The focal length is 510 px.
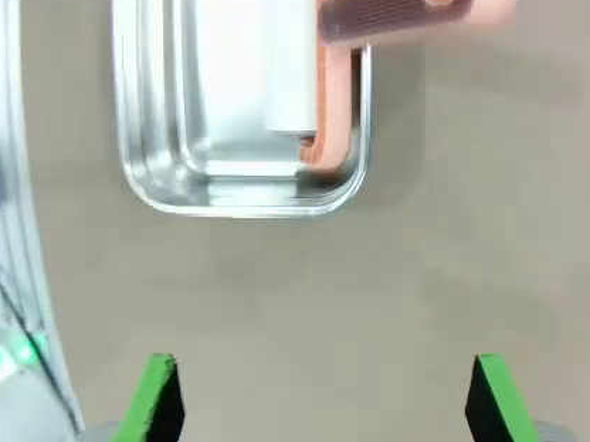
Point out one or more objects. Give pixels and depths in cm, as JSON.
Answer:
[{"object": "pan", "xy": [166, 87], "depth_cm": 29.1}]

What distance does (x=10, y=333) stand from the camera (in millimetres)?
576

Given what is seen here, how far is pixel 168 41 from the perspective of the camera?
0.937 ft

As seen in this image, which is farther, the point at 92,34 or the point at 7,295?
the point at 7,295

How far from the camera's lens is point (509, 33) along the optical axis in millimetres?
256

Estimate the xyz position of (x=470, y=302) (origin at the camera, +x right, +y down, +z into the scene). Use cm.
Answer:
(10.8, 5.0, 30.2)

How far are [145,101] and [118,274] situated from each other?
13.4 centimetres

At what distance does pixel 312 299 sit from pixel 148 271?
115 millimetres

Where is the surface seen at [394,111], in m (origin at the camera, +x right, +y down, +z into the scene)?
(0.056, -0.062, 0.281)

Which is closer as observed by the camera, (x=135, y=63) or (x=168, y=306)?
(x=135, y=63)

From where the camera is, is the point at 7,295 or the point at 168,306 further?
the point at 7,295

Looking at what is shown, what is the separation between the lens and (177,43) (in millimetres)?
290

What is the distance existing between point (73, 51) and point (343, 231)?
215 millimetres

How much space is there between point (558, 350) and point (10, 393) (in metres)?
0.592

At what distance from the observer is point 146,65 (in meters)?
0.273

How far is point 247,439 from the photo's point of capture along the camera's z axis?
36.6cm

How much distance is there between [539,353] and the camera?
0.301m

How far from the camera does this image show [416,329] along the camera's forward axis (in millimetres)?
314
